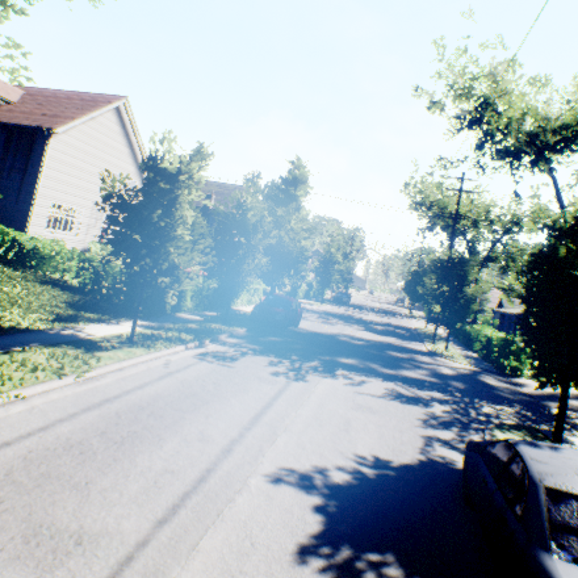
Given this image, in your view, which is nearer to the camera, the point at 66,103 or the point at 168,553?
the point at 168,553

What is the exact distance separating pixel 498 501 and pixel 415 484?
2545 mm

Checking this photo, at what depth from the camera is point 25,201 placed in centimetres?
2380

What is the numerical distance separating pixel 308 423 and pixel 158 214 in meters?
6.55

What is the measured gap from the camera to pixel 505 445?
631cm

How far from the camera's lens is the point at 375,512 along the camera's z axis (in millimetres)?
6656

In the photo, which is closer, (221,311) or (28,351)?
(28,351)

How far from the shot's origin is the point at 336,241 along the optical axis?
7395 cm

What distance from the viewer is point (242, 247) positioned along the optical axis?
62.1ft

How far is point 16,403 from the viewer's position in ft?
24.6

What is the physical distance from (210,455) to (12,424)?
3.14 meters

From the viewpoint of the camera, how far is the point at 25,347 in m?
10.0

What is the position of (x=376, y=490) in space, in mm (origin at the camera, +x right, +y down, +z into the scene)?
(1401, 3216, 7342)

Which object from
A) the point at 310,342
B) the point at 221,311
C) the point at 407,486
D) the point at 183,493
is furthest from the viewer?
the point at 221,311

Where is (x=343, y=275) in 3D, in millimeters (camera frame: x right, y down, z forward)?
(6370, -1892, 50190)

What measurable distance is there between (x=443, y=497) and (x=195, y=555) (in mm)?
4588

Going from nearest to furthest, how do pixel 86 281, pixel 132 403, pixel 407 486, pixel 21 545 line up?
pixel 21 545 → pixel 407 486 → pixel 132 403 → pixel 86 281

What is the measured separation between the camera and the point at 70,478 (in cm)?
573

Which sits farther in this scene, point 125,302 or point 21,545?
point 125,302

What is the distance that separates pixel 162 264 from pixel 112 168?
20607 millimetres

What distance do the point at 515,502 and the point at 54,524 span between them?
515 centimetres

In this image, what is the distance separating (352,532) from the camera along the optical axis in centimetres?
603

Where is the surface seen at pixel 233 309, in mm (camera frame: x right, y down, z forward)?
(-3448, 1107, 25850)
